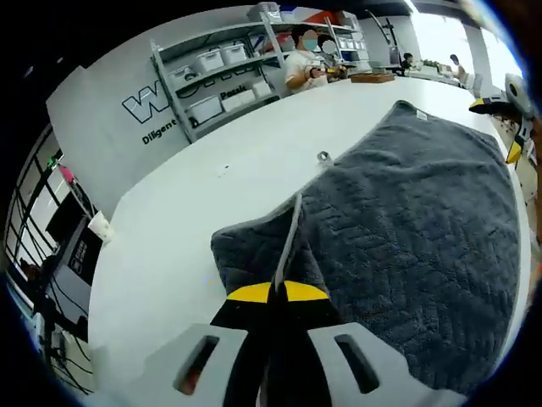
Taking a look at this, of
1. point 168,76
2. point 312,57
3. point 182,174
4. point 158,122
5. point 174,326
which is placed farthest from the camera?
point 158,122

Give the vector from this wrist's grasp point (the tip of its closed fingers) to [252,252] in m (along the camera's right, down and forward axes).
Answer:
(-0.017, -0.006, 0.034)

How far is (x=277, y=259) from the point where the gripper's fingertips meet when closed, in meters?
0.032

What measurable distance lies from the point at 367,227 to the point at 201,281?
0.186 metres

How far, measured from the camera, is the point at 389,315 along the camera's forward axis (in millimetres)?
92

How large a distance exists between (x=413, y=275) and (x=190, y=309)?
0.704ft

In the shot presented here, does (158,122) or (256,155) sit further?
(158,122)

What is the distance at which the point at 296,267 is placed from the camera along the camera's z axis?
0.139m

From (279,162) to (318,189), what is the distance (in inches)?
4.79

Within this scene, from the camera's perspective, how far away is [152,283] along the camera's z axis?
193 millimetres

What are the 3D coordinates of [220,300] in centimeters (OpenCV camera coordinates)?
(-5.3, 9.6, 15.3)

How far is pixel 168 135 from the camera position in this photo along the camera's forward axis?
6.610 feet

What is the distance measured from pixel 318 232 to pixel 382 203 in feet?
0.266

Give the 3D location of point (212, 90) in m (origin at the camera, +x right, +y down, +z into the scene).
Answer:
(-0.898, -1.626, 2.108)

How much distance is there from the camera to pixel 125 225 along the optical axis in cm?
37.9

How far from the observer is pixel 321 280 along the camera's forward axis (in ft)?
0.421

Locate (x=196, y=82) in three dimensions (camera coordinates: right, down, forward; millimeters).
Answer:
(-1085, -1686, 1928)

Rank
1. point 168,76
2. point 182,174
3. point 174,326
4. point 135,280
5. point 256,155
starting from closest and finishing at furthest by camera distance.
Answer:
point 174,326 → point 135,280 → point 256,155 → point 182,174 → point 168,76

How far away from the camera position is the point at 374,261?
0.430 feet

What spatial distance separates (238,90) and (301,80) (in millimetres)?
1527

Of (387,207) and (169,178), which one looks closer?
(387,207)

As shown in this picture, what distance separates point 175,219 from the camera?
0.298 m

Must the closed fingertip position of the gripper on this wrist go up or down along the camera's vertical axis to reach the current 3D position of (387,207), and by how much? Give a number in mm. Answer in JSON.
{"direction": "up", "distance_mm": 46}

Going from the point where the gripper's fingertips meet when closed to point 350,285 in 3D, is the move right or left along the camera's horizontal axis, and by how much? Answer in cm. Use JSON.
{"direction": "right", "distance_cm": 6.3}

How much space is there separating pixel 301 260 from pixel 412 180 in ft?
0.581

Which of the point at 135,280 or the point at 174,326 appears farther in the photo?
the point at 135,280

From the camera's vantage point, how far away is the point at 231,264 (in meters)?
0.152
